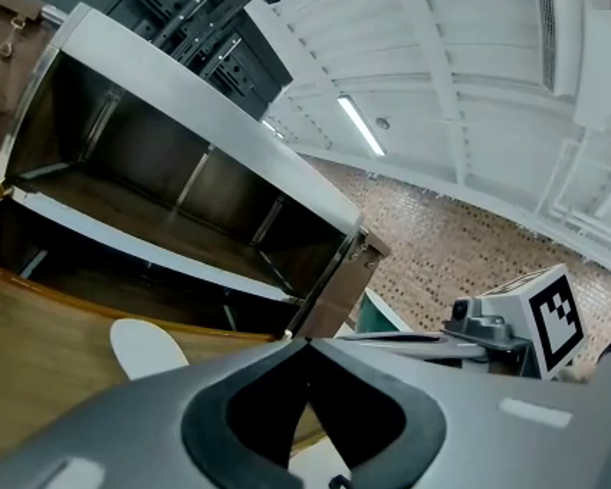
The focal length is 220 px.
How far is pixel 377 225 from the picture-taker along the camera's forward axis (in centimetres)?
347.7

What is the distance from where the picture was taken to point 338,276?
666 mm

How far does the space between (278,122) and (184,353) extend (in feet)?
18.51

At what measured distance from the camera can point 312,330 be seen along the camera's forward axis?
0.72 meters

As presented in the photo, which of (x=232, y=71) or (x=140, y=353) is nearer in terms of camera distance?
(x=140, y=353)

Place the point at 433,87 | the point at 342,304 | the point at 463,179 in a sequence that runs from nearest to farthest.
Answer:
1. the point at 342,304
2. the point at 433,87
3. the point at 463,179

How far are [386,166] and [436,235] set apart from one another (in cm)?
166.3

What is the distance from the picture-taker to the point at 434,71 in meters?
1.81

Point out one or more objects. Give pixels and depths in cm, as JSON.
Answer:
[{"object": "slipper", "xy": [145, 345], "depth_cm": 29.0}]

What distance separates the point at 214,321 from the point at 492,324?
84.5cm

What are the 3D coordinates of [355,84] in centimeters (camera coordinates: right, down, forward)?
(80.2, -258.0, 293.6)

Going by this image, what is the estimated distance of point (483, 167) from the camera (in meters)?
2.61

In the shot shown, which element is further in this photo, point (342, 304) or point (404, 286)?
point (404, 286)

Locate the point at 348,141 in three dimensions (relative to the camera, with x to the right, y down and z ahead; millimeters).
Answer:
(900, -2156, 4211)

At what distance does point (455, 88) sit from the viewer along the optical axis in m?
1.90

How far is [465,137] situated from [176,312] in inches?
143.68

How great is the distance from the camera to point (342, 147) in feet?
14.66

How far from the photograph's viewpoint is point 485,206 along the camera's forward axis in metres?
2.76
